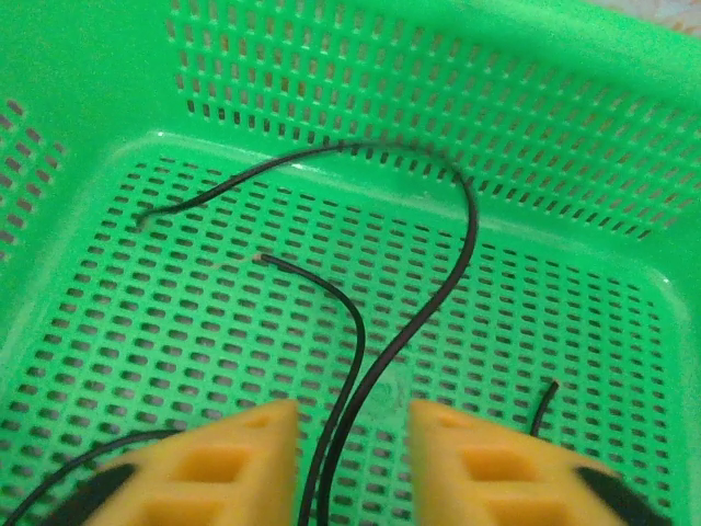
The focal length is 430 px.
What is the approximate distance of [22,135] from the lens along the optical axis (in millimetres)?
161

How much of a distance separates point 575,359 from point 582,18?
145mm

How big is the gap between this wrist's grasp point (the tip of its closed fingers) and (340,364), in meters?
0.091

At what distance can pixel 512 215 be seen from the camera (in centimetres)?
21.7

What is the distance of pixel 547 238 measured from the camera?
0.221 metres

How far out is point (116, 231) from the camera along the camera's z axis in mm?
188

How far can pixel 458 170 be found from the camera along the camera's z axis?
0.665 feet

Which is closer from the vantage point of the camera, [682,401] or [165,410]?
[165,410]

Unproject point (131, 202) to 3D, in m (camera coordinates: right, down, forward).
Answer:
(-0.102, -0.026, 0.194)

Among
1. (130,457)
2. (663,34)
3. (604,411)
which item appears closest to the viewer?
(130,457)

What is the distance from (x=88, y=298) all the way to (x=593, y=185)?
227 mm

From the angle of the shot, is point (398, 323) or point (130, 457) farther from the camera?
point (398, 323)

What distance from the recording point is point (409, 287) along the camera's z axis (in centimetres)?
20.3

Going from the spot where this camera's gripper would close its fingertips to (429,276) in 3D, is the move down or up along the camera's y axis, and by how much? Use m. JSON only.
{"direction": "up", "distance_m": 0.027}

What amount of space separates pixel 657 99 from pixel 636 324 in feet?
0.375

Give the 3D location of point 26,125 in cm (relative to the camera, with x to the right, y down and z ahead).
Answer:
(-12.5, -5.1, 16.1)

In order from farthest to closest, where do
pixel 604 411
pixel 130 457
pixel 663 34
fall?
pixel 604 411, pixel 663 34, pixel 130 457

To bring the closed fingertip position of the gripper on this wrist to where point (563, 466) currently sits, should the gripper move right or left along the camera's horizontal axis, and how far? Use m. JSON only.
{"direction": "right", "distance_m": 0.031}

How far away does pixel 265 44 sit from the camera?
0.544 feet

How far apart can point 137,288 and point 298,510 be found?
111 mm

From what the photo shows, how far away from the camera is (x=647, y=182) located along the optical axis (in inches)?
7.43

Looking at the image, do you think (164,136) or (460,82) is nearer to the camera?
(460,82)

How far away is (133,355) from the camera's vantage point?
0.566 feet

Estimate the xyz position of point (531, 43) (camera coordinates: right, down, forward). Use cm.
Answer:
(6.2, -7.5, 14.8)

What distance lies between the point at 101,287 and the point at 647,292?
0.263 meters

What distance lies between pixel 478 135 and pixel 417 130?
0.026 meters

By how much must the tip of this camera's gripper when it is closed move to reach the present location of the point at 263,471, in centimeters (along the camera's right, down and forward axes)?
(-1.4, -0.4, -3.1)
